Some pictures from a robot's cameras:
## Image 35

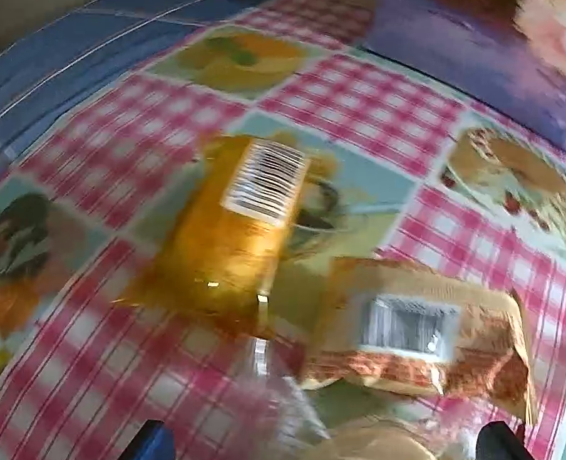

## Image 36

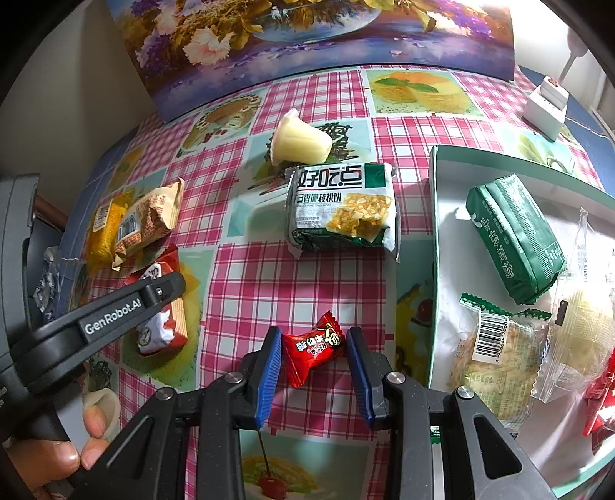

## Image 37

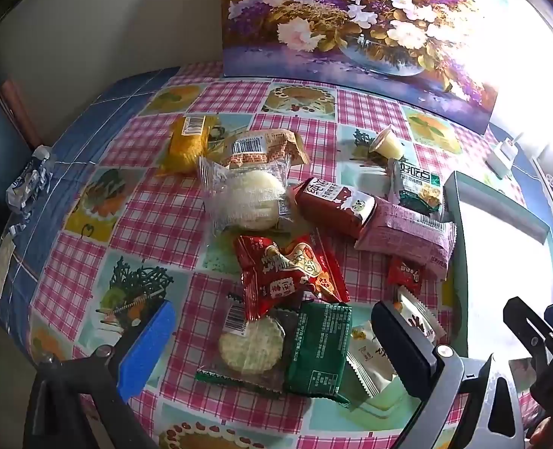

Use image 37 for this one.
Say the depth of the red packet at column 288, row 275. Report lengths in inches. It's 6.2 in away.
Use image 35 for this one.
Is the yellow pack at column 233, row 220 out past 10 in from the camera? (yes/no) No.
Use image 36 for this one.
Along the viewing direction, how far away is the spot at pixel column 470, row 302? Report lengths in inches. 4.1 in.
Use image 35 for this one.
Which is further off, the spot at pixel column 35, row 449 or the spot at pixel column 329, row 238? The spot at pixel column 329, row 238 is farther.
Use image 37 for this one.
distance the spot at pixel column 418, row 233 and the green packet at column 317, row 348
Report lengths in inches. Around 5.1 in, point to point.
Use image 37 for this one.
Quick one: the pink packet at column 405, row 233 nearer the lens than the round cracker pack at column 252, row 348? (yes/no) No.
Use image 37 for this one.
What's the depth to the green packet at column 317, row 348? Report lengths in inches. 5.6 in from the camera.
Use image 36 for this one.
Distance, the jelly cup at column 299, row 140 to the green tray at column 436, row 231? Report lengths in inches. Around 4.3 in.
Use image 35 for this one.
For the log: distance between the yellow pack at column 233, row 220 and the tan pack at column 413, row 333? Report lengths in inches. 3.0 in or so.
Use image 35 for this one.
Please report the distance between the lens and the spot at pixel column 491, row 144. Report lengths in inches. Roughly 9.9 in.
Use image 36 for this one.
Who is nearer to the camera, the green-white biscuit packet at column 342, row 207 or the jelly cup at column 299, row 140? The nearer one is the green-white biscuit packet.
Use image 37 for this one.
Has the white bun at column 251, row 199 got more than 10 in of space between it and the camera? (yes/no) No.
